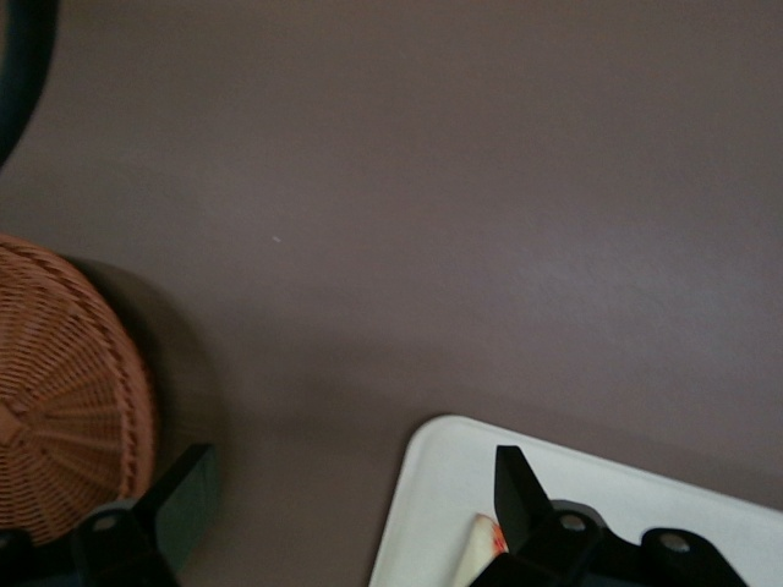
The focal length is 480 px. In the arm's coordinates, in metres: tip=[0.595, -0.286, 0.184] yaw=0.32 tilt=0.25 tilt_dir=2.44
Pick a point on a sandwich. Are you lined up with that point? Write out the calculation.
Sandwich: pixel (478, 550)
Spot straight below the gripper: (410, 382)
Error right in the picture ≈ 0.048 m
Error up in the picture ≈ -0.117 m
Picture right, in the arm's axes = (cos(yaw), sin(yaw)) = (cos(0.32), sin(0.32)) = (0.949, 0.315)
Picture up, in the arm's axes = (-sin(yaw), cos(yaw)) = (-0.315, 0.949)
Move = error right * picture right + error up * picture up = 0.048 * (0.949, 0.315) + (-0.117) * (-0.315, 0.949) = (0.082, -0.096) m
New position = tip + move = (0.595, -0.286) + (0.082, -0.096) = (0.677, -0.382) m
Length of the move = sqrt(0.082^2 + (-0.096)^2) = 0.126 m
Lined up (within 0.02 m)? 0.126 >= 0.02, so no
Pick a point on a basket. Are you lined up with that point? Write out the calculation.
Basket: pixel (69, 391)
Spot straight below the gripper: (410, 382)
Error right in the picture ≈ -0.259 m
Error up in the picture ≈ -0.007 m
Picture right, in the arm's axes = (cos(yaw), sin(yaw)) = (cos(0.32), sin(0.32)) = (0.949, 0.315)
Picture up, in the arm's axes = (-sin(yaw), cos(yaw)) = (-0.315, 0.949)
Move = error right * picture right + error up * picture up = -0.259 * (0.949, 0.315) + (-0.007) * (-0.315, 0.949) = (-0.244, -0.088) m
New position = tip + move = (0.595, -0.286) + (-0.244, -0.088) = (0.351, -0.374) m
Length of the move = sqrt((-0.244)^2 + (-0.088)^2) = 0.259 m
Lined up (within 0.02 m)? 0.259 >= 0.02, so no
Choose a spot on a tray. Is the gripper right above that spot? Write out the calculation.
Tray: pixel (611, 491)
Spot straight below the gripper: (410, 382)
Error right in the picture ≈ 0.137 m
Error up in the picture ≈ -0.073 m
Picture right, in the arm's axes = (cos(yaw), sin(yaw)) = (cos(0.32), sin(0.32)) = (0.949, 0.315)
Picture up, in the arm's axes = (-sin(yaw), cos(yaw)) = (-0.315, 0.949)
Move = error right * picture right + error up * picture up = 0.137 * (0.949, 0.315) + (-0.073) * (-0.315, 0.949) = (0.153, -0.026) m
New position = tip + move = (0.595, -0.286) + (0.153, -0.026) = (0.748, -0.312) m
Length of the move = sqrt(0.153^2 + (-0.026)^2) = 0.155 m
Lined up (within 0.02 m)? 0.155 >= 0.02, so no
